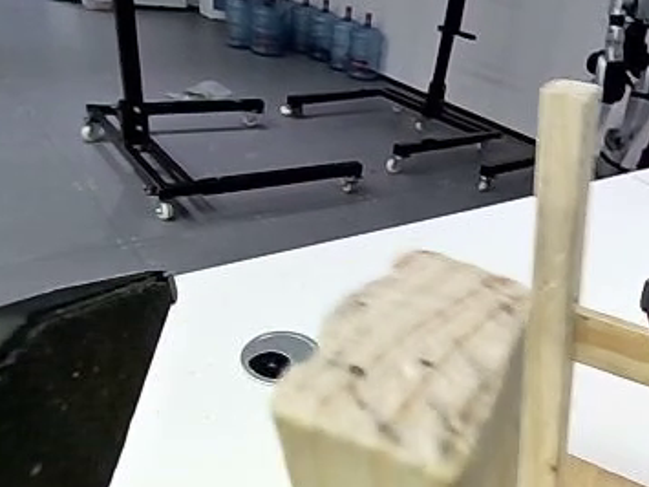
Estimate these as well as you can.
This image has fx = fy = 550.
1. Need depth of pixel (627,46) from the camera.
1824 mm
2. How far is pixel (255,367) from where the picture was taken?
402 mm
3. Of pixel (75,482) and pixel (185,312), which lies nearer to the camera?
pixel (75,482)
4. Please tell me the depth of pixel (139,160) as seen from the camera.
2335 mm
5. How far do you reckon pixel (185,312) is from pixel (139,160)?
2016 mm
